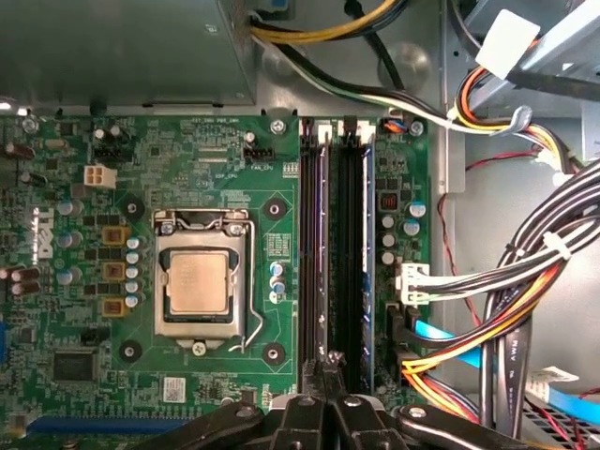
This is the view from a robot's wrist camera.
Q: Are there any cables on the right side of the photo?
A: Yes, there are several bundled cables on the right side.
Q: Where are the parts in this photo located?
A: They are inside an open metal computer case.
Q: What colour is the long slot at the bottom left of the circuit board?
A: Blue
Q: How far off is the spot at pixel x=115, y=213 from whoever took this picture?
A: 19.6 cm.
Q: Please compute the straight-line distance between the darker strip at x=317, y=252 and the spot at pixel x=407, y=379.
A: 7.1 cm.
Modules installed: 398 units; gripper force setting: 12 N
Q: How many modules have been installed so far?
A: So far, 398 units have been installed.
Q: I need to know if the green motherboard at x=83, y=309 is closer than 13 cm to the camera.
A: No.
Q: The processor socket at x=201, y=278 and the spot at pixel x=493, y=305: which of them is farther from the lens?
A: The processor socket at x=201, y=278.
